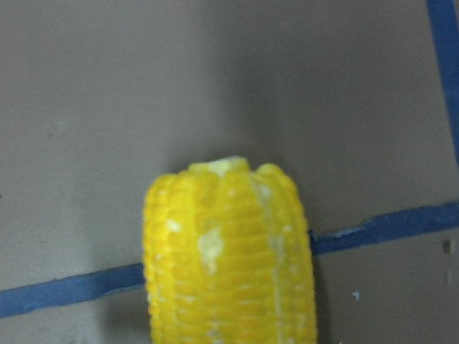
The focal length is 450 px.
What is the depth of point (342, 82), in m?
0.175
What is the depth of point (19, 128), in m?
0.180
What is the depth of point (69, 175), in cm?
18.1
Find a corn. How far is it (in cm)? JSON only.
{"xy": [229, 267], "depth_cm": 12.2}
